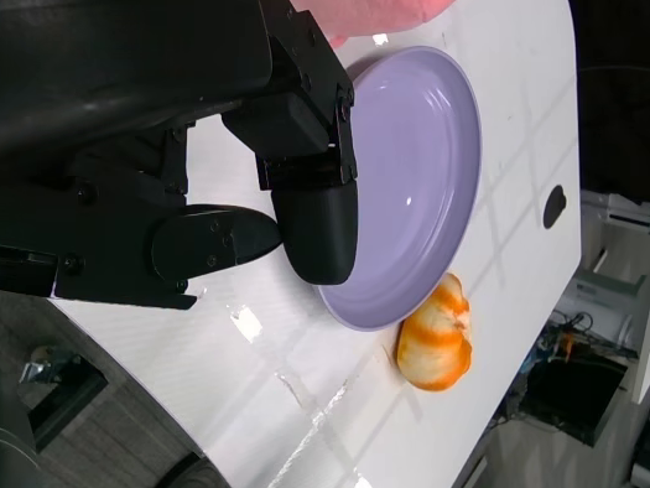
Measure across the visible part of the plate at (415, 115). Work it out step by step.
Actual span: about 20.2 cm
Opposite edges: (382, 327), (431, 48)
Apparent span = sqrt((431 - 382)^2 + (327 - 48)^2) = 283 px
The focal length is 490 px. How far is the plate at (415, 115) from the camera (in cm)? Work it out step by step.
Distance = focal length * actual span / apparent span = 490 * 20.2 / 283 = 35.0 cm
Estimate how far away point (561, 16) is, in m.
0.515
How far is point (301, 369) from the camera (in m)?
0.361
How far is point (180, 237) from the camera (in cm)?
10.4
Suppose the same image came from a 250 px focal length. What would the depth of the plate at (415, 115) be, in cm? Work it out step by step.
Distance = focal length * actual span / apparent span = 250 * 20.2 / 283 = 17.8 cm
